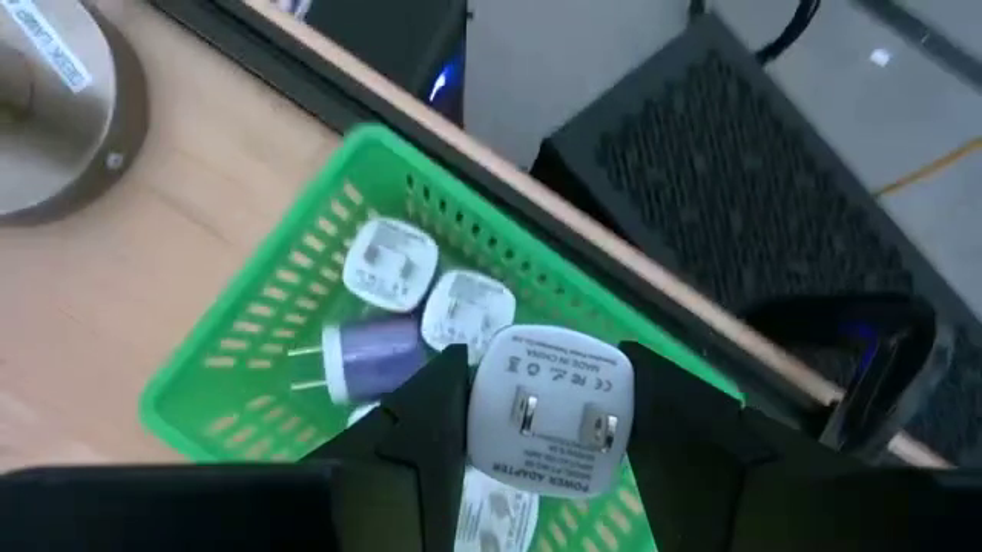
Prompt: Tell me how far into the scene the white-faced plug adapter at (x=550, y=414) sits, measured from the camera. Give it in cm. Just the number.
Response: 8.2

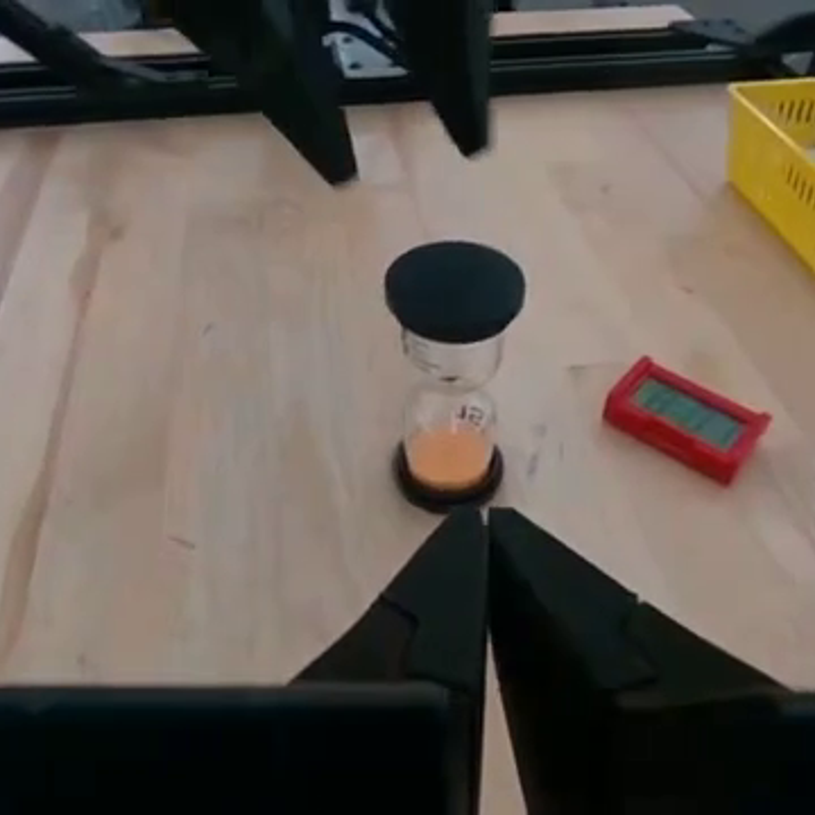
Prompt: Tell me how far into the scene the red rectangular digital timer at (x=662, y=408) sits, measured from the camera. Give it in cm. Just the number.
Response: 32.5

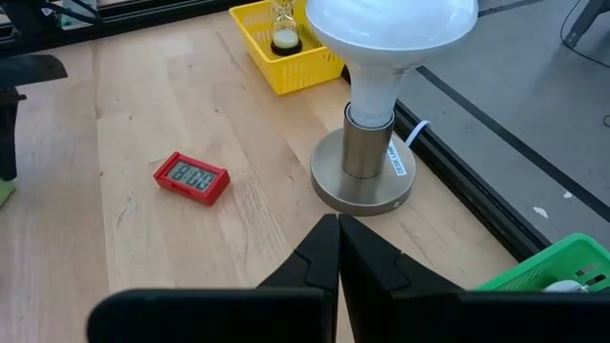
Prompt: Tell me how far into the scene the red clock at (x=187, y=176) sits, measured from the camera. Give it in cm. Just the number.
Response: 29.0

